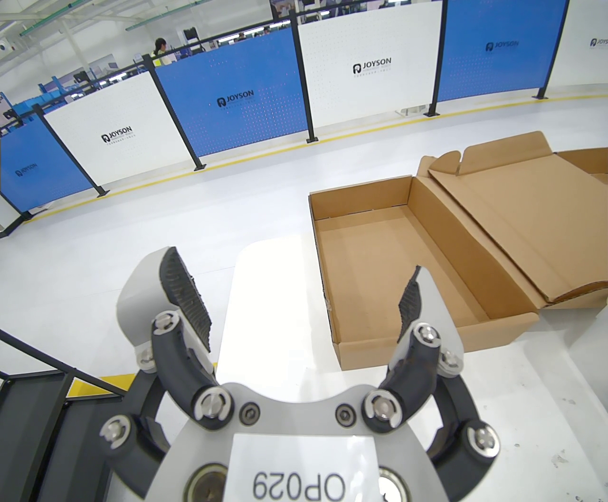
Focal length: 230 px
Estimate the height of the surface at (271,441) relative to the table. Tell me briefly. Its height is 235 millimetres.
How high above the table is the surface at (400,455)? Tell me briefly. Its height is 228 millimetres.
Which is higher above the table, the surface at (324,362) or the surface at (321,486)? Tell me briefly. It's the surface at (321,486).
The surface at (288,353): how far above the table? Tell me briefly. It's 0 millimetres up.
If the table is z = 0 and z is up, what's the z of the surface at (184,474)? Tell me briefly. Its height is 237 millimetres.
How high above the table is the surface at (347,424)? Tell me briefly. Its height is 230 millimetres.
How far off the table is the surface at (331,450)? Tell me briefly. It's 233 millimetres up.
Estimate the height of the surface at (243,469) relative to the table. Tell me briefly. Its height is 238 millimetres.
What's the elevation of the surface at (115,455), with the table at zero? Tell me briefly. It's 236 millimetres up.
